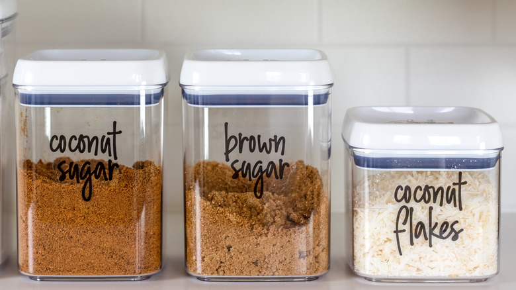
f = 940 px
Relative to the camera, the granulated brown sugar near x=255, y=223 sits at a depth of 71 cm.
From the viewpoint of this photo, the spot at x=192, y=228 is 72 cm away.
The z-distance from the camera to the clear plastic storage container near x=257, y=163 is 71 cm.
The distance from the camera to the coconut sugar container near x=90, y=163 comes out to 71 cm.
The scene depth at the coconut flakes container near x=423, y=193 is 71 cm.
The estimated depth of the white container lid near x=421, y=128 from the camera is 70 cm.
